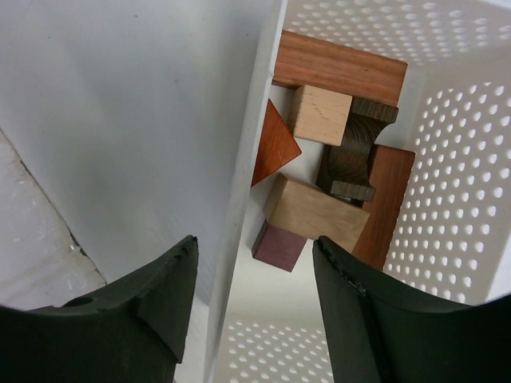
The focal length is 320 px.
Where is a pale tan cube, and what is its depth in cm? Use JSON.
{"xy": [319, 114], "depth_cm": 17.8}
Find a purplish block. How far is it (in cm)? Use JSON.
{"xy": [279, 242], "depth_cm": 20.6}
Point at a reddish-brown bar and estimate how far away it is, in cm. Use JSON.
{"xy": [339, 68], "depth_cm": 18.6}
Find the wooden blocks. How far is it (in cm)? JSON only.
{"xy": [331, 159], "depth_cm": 20.1}
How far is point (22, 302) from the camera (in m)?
0.21
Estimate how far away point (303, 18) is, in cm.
15.6
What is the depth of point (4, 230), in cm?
19.6
